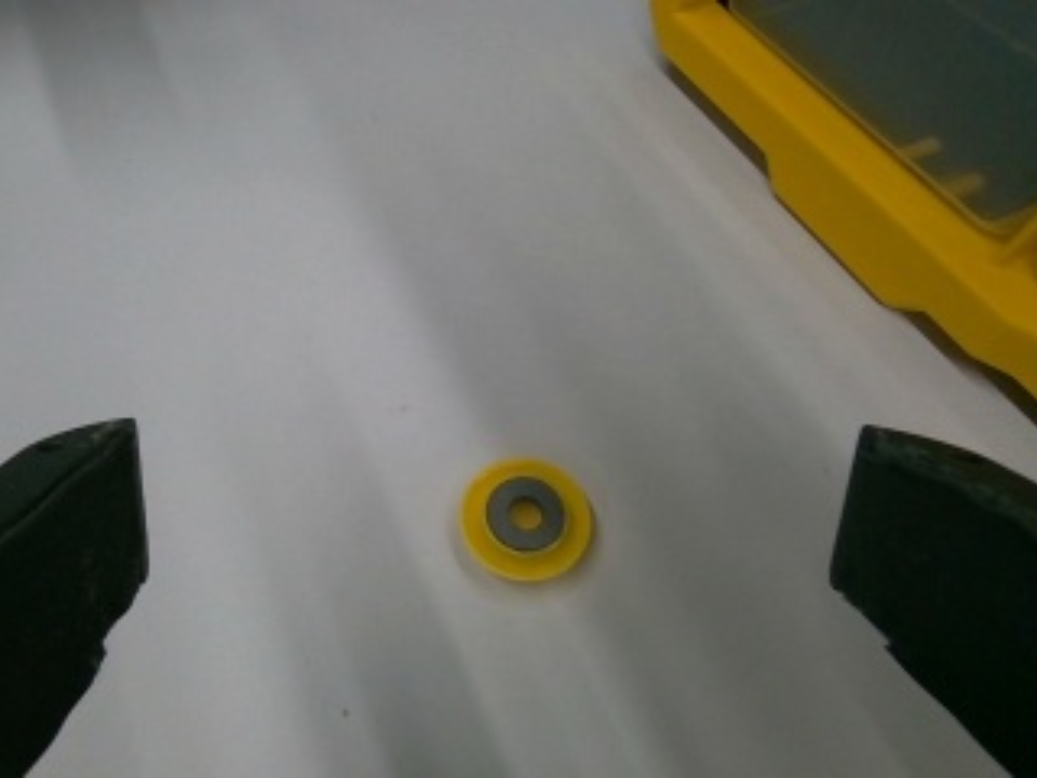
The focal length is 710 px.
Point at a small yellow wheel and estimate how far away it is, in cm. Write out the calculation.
Location: (526, 510)
Opposite edges: (461, 521), (591, 521)
Size in pixels = 591 - 461 = 130 px
True size: about 2.9 cm
Distance = focal length * true size / size in pixels = 710 * 2.9 / 130 = 15.8 cm
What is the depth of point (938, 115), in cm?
17.5
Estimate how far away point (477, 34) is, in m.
0.264
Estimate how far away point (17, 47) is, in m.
0.271
